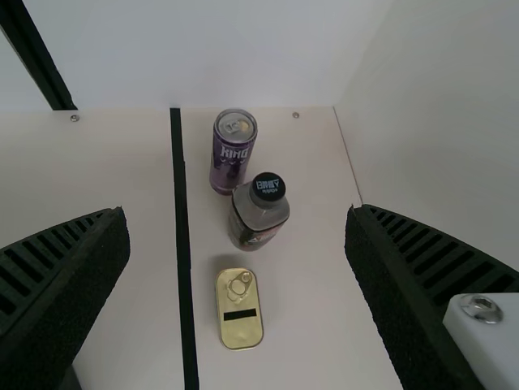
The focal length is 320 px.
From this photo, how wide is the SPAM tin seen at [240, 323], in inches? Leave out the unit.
2.2
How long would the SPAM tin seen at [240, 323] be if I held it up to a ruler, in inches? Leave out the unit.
3.9
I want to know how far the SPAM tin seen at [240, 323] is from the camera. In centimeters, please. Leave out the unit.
40.4
